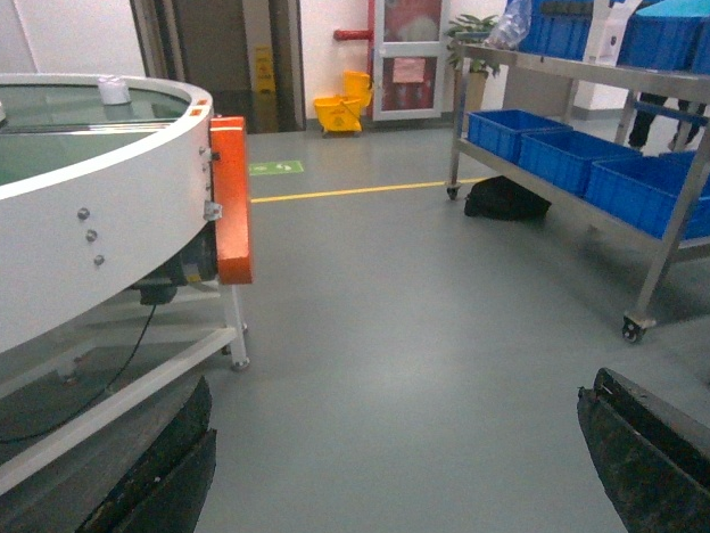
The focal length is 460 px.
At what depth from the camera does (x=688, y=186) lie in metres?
1.395

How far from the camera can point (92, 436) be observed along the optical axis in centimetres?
131.4

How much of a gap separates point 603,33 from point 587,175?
530 millimetres

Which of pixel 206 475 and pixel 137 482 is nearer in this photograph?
pixel 137 482

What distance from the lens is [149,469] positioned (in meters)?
0.076

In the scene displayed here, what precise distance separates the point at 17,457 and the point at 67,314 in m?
0.524

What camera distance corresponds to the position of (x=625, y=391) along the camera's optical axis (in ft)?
0.332

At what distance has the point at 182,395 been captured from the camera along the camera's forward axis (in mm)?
85

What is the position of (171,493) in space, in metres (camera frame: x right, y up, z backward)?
(-0.033, -0.041, -0.082)

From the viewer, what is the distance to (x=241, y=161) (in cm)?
116.2

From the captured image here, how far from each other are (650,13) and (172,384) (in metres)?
2.160

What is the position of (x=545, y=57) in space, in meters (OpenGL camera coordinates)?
(0.811, 0.890, -1.961)

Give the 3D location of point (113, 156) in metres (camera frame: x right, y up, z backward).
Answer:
(-0.445, 0.203, -0.859)

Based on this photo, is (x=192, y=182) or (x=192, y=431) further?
(x=192, y=182)

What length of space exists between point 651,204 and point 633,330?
0.461 m

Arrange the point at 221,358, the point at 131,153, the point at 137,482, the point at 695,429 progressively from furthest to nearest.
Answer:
the point at 221,358, the point at 131,153, the point at 695,429, the point at 137,482

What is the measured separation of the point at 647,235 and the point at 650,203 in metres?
0.111

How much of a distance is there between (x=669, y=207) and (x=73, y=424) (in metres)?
1.881

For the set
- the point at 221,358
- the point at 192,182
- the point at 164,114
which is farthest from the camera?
the point at 221,358

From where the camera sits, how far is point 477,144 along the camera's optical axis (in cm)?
257.4

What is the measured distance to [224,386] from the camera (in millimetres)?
1506

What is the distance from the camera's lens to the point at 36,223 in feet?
2.390

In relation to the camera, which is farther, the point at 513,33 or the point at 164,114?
the point at 513,33
